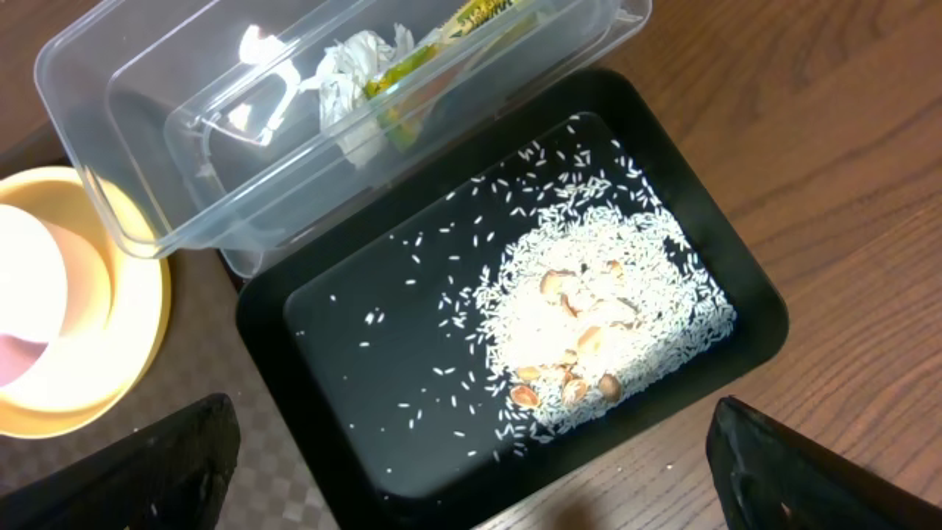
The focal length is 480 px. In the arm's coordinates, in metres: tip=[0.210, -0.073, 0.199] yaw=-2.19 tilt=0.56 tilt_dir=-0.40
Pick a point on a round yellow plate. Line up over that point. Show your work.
Round yellow plate: pixel (40, 190)
Going straight down, the gripper lands at: (512, 357)
Offset right in the picture ≈ -0.348 m
Offset up in the picture ≈ 0.116 m
Picture right, in the arm's axes = (cos(yaw), sin(yaw)) = (cos(-2.19), sin(-2.19)) = (-0.580, -0.814)
Picture up, in the arm's axes = (-sin(yaw), cos(yaw)) = (0.814, -0.580)
Move = offset right * picture right + offset up * picture up = -0.348 * (-0.580, -0.814) + 0.116 * (0.814, -0.580) = (0.296, 0.216) m
Goal = tip + move = (0.210, -0.073) + (0.296, 0.216) = (0.506, 0.143) m
Distance to move = sqrt(0.296^2 + 0.216^2) = 0.366 m
Lined up to begin with (within 0.02 m)? 0.366 >= 0.02, so no
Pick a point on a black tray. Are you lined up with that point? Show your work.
Black tray: pixel (339, 383)
Going straight down, the gripper lands at: (512, 357)
Offset right in the picture ≈ -0.113 m
Offset up in the picture ≈ -0.019 m
Picture right, in the arm's axes = (cos(yaw), sin(yaw)) = (cos(-2.19), sin(-2.19)) = (-0.580, -0.814)
Picture up, in the arm's axes = (-sin(yaw), cos(yaw)) = (0.814, -0.580)
Move = offset right * picture right + offset up * picture up = -0.113 * (-0.580, -0.814) + (-0.019) * (0.814, -0.580) = (0.050, 0.103) m
Goal = tip + move = (0.210, -0.073) + (0.050, 0.103) = (0.260, 0.030) m
Distance to move = sqrt(0.050^2 + 0.103^2) = 0.114 m
Lined up (within 0.02 m)? 0.114 >= 0.02, so no
